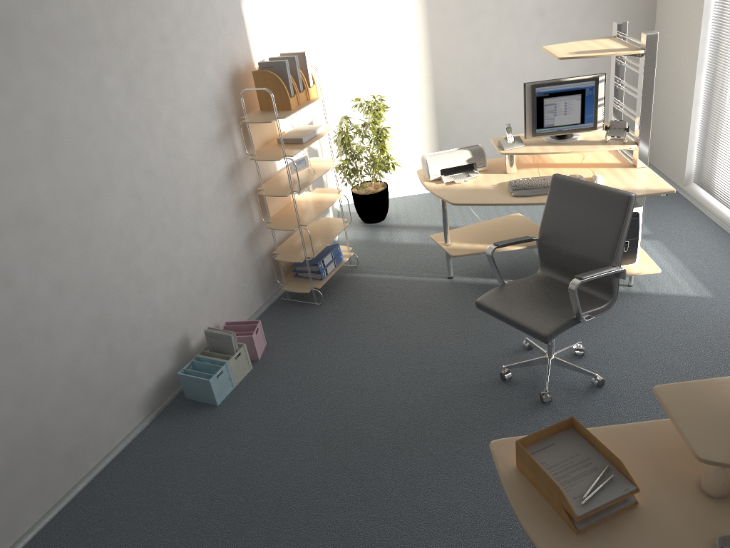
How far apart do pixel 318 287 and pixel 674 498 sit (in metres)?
2.99

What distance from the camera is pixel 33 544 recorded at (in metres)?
3.04

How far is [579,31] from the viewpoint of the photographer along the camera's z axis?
18.0 ft

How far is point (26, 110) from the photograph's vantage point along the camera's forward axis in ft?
9.39

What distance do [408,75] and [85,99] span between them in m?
3.19

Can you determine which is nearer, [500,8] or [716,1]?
[716,1]

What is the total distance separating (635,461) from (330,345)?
2.37m

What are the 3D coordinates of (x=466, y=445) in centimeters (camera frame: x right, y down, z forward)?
(52, 87, 321)

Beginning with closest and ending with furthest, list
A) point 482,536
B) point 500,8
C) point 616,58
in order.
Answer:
point 482,536
point 616,58
point 500,8

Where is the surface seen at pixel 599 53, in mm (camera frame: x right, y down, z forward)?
(1423, -1336, 3841)

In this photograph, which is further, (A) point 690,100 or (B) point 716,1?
(A) point 690,100

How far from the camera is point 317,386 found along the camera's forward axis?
379 centimetres

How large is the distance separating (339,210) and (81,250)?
3143 millimetres

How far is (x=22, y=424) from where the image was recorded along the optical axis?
3002 millimetres

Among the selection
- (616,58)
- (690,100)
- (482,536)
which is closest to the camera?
(482,536)

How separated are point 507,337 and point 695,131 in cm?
264

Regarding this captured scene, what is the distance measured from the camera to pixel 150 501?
3.17m

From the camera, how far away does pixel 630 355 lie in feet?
11.9

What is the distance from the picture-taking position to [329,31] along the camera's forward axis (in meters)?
5.44

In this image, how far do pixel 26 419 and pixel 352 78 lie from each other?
12.7ft

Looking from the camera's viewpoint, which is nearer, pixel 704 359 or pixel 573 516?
pixel 573 516

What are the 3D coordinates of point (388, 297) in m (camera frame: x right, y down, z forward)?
(0.17, 0.17, 4.56)

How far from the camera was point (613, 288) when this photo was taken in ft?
10.6
